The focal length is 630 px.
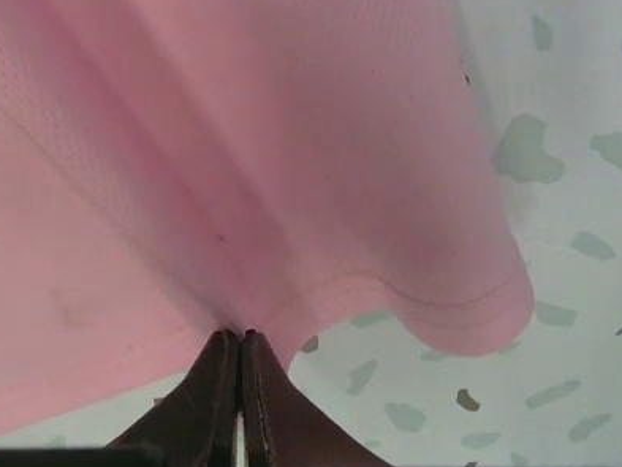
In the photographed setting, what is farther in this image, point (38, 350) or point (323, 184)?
point (38, 350)

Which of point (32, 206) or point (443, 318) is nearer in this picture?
point (32, 206)

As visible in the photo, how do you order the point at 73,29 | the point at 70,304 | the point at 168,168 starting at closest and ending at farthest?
the point at 73,29
the point at 168,168
the point at 70,304

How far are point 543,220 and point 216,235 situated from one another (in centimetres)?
8.5

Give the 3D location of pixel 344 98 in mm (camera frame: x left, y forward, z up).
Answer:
(-7, 142, 30)

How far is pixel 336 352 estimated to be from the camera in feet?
0.651

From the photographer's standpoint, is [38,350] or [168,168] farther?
[38,350]

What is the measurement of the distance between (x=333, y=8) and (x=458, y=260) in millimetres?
73

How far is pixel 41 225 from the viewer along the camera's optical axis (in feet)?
0.520

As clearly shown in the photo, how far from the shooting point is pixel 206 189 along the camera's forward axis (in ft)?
0.505

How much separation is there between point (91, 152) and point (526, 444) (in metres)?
0.191

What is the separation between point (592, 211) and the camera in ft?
0.552

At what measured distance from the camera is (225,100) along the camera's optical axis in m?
0.141

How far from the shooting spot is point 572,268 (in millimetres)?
181

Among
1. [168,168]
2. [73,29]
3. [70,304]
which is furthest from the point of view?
[70,304]

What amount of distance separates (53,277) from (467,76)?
120mm

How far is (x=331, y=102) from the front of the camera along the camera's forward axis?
5.59 inches

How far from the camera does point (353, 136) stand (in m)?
0.148

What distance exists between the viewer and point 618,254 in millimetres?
178

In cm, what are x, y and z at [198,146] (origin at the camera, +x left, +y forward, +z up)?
(2.7, 14.7, 2.1)

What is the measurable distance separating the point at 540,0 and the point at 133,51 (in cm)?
8.4

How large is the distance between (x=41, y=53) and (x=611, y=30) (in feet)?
0.387

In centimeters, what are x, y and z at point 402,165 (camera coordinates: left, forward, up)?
(-2.1, 15.2, 1.6)
